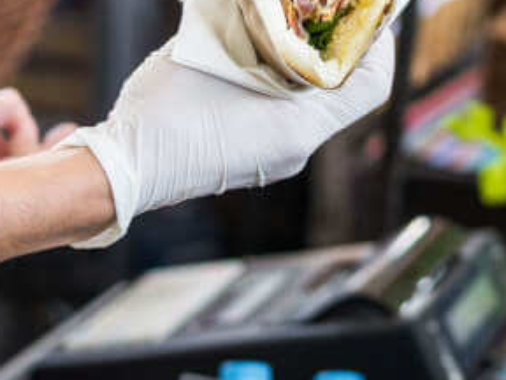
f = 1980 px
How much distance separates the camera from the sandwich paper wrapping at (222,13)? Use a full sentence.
The depth of the sandwich paper wrapping at (222,13) is 36.6 inches.

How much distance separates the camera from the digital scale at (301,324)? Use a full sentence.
The depth of the digital scale at (301,324) is 57.2 inches.

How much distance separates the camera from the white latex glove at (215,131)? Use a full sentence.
The depth of the white latex glove at (215,131) is 36.6 inches.

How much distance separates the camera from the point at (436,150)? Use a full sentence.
The depth of the point at (436,150) is 87.3 inches.

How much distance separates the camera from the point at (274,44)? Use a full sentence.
The depth of the point at (274,44) is 35.8 inches.

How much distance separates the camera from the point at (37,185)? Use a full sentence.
The depth of the point at (37,185) is 35.2 inches.

